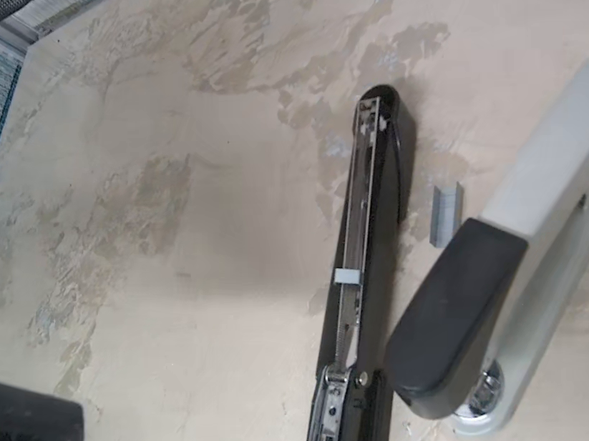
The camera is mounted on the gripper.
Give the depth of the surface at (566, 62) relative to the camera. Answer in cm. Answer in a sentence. I'd estimate 22.5cm.
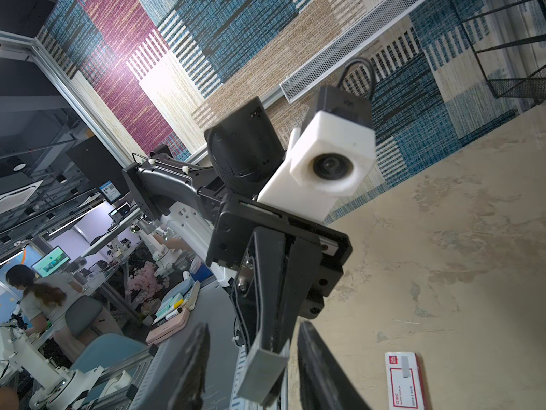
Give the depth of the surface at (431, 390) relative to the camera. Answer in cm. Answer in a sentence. I'd estimate 30.2cm.
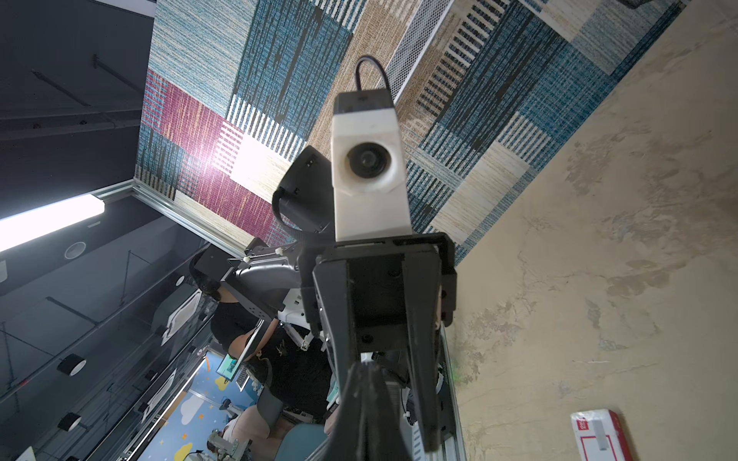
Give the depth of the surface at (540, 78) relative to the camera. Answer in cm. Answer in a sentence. I'd estimate 55.9cm.
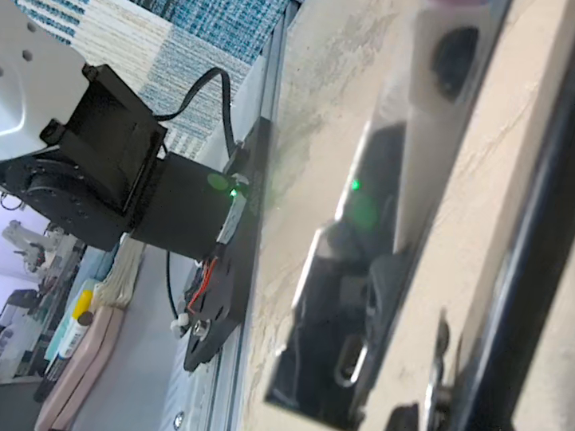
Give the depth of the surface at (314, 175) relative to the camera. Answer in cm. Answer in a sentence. I'd estimate 33.0cm.
